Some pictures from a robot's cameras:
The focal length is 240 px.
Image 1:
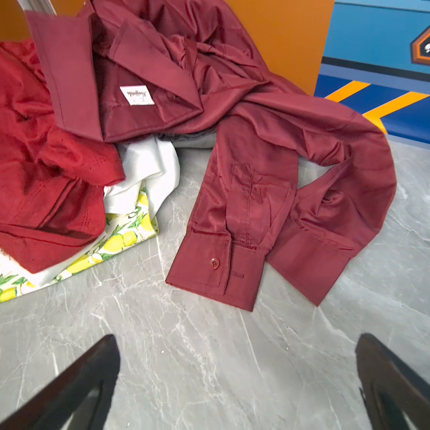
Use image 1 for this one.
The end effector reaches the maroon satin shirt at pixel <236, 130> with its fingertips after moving 0.3cm to the right, 3.1cm up and 25.6cm forward.
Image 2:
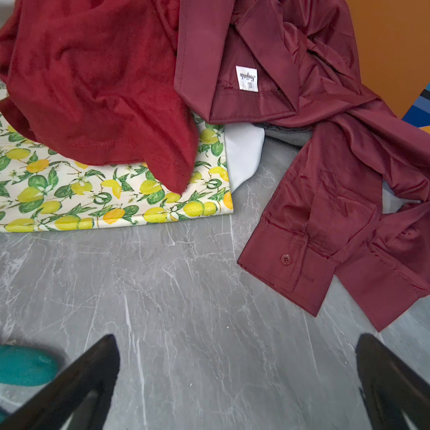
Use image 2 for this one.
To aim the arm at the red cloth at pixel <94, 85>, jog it 14.7cm to the left and 8.1cm up.
